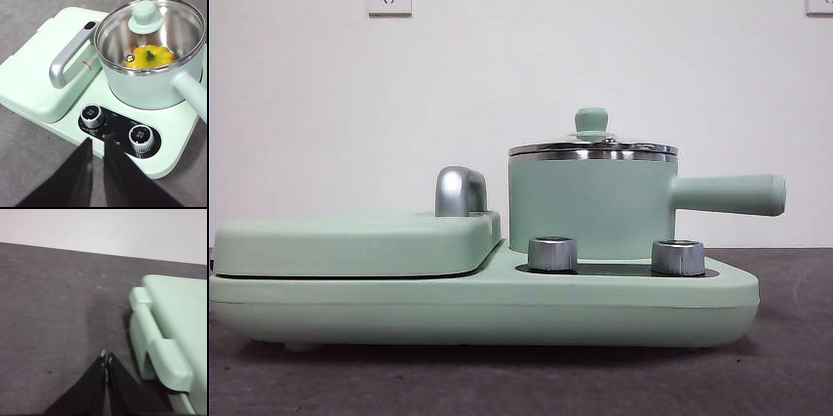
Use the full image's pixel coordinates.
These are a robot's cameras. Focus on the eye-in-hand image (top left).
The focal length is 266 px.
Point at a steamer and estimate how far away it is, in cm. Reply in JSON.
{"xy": [152, 89], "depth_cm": 36.7}
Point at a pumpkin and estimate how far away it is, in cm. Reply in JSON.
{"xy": [151, 57], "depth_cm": 39.8}
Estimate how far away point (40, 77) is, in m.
0.462
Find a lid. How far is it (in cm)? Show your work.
Location: (146, 15)
Edges: (96, 46), (204, 25)
Size in the image = sqrt((204 - 96)**2 + (46 - 25)**2) = 110 px
True size ~ 15.5 cm
Distance = focal length * true size / size in the image = 266 * 15.5 / 110 = 37.5 cm
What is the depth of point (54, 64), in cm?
42.1
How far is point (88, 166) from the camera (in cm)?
9.9
